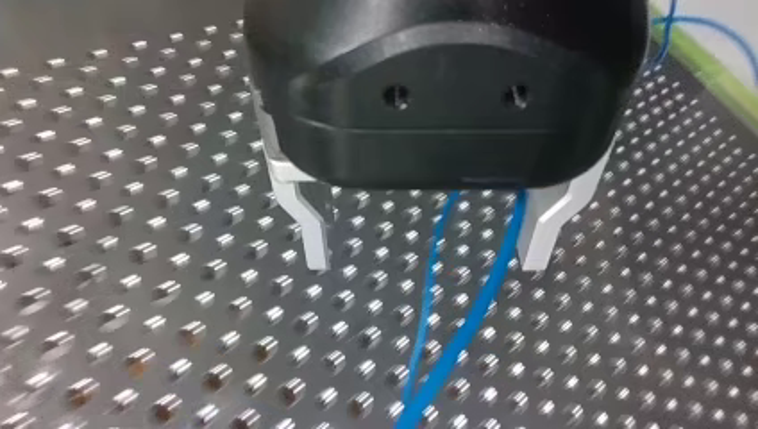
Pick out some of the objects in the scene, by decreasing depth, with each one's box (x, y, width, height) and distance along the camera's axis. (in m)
blue cable: [653, 16, 105, 70]; 0.517 m
blue cable: [651, 0, 27, 68]; 0.485 m
blue cable: [404, 191, 55, 213]; 0.279 m

